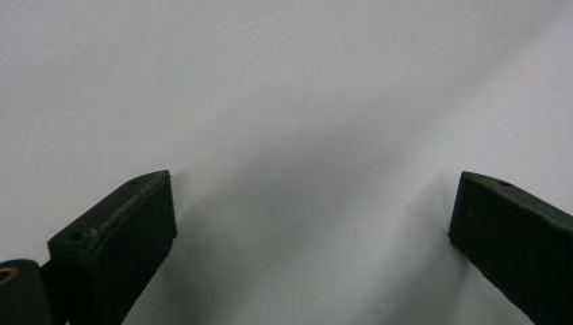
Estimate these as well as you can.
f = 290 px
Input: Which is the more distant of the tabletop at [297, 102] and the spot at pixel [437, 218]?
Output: the tabletop at [297, 102]
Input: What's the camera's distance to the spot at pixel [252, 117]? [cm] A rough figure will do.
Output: around 12 cm
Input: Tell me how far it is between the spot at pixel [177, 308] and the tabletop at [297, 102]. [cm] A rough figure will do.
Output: around 9 cm
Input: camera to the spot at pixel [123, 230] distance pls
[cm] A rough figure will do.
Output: around 6 cm
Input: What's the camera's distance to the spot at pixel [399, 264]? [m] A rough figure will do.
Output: around 0.10 m
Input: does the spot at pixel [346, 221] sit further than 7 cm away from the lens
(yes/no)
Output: yes
